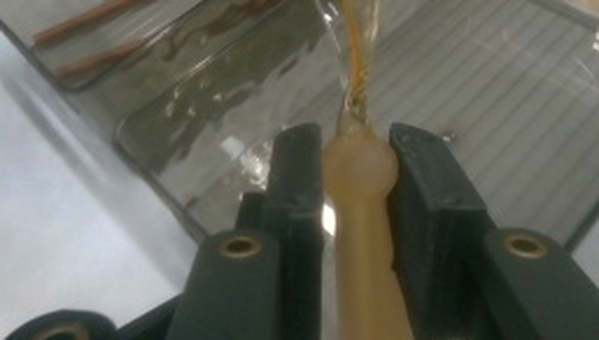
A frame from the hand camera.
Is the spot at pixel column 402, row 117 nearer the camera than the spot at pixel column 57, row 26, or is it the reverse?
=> spot at pixel column 402, row 117
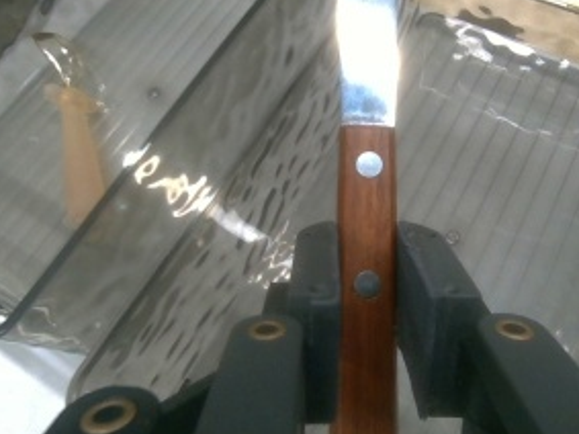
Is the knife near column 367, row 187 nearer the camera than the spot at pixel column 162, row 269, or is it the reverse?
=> knife near column 367, row 187
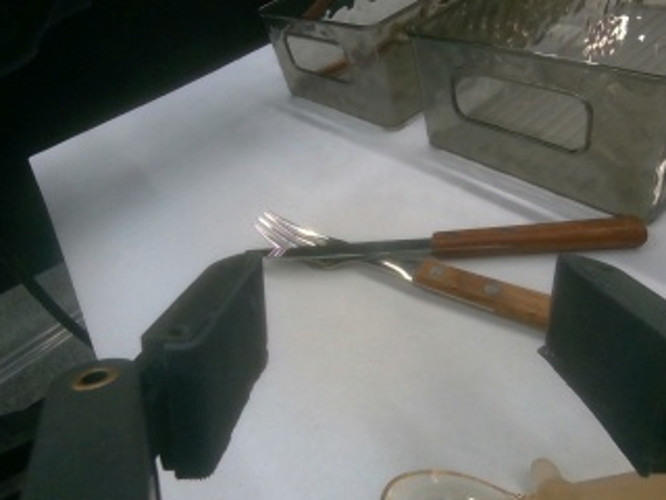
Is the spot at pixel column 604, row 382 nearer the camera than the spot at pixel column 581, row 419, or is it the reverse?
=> spot at pixel column 604, row 382
